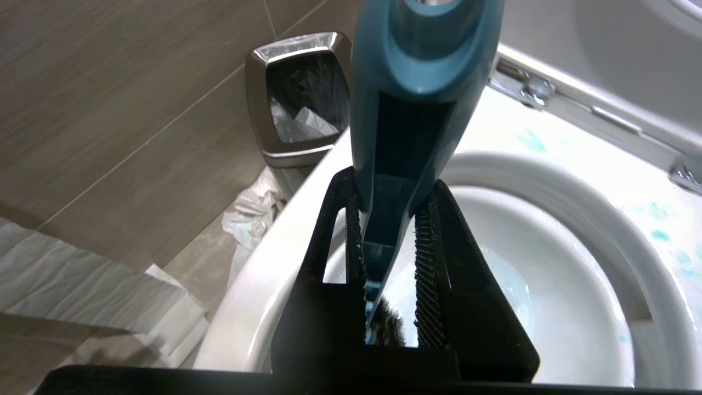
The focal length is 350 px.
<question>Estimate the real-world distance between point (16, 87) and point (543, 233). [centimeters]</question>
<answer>57.6</answer>
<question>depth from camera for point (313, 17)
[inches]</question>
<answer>25.1</answer>
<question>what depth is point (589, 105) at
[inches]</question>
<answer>11.9</answer>
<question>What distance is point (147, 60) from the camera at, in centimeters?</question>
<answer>46.6</answer>
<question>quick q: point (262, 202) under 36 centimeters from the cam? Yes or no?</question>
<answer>No</answer>
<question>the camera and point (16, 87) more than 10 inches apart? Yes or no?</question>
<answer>Yes</answer>
